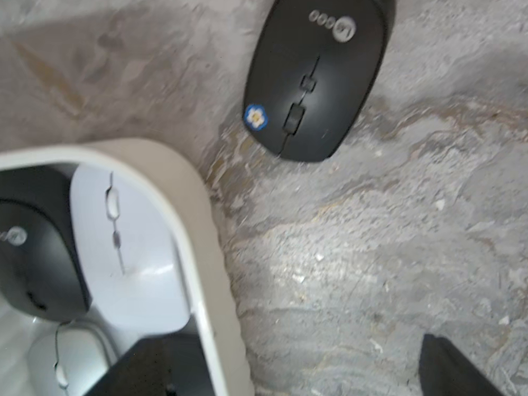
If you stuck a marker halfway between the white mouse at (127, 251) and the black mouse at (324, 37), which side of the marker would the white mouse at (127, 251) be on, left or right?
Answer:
left
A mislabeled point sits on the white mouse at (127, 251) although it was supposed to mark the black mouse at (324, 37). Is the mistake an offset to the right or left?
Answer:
left
